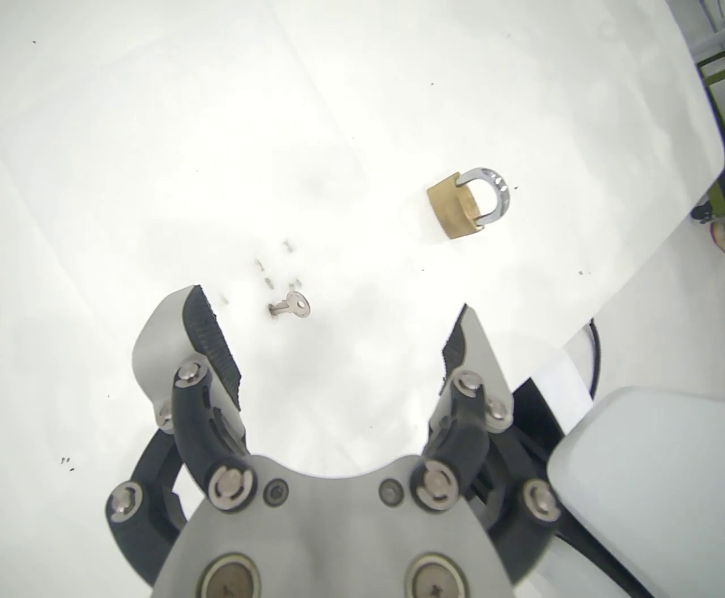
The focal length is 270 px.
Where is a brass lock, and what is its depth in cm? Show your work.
Location: (454, 204)
Edges: (456, 173), (485, 225)
Size in the image = sqrt((485 - 456)**2 + (225 - 173)**2) = 60 px
True size ~ 4.3 cm
Depth = focal length * true size / size in the image = 270 * 4.3 / 60 = 19.4 cm
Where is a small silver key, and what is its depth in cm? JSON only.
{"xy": [295, 304], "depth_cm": 19.5}
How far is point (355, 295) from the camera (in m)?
0.209
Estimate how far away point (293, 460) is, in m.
0.210
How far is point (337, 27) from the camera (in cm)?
19.2
